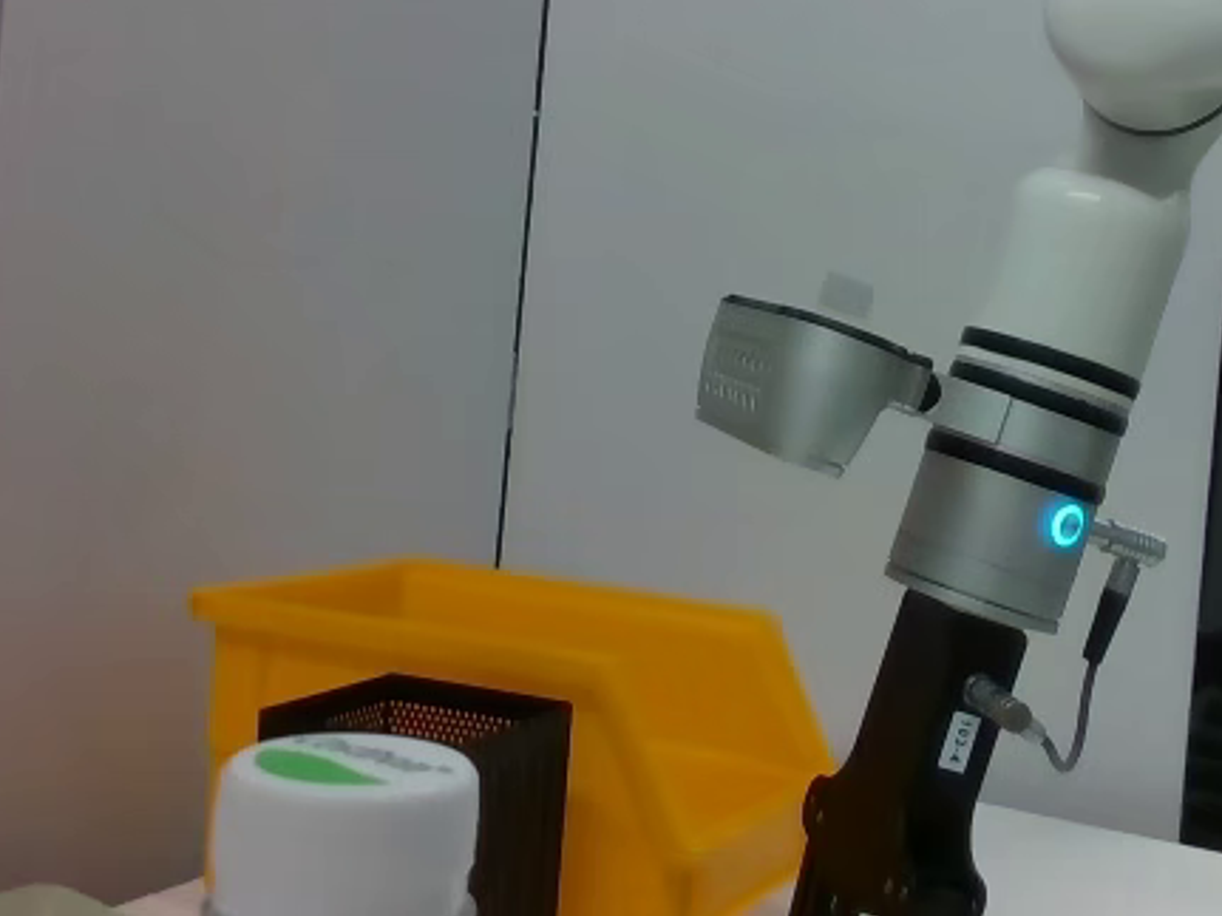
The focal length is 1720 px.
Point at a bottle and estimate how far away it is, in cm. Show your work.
Location: (344, 832)
Edges: (215, 878), (467, 885)
Size in the image = sqrt((467 - 215)^2 + (885 - 878)^2) = 252 px
Real size ≈ 3.0 cm
Distance from the camera = focal length * real size / size in the image = 1720 * 3.0 / 252 = 20.5 cm
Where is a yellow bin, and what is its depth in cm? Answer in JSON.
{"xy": [698, 752], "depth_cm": 70.5}
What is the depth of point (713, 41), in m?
0.965
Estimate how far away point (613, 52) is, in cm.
98.4
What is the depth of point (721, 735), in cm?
70.3
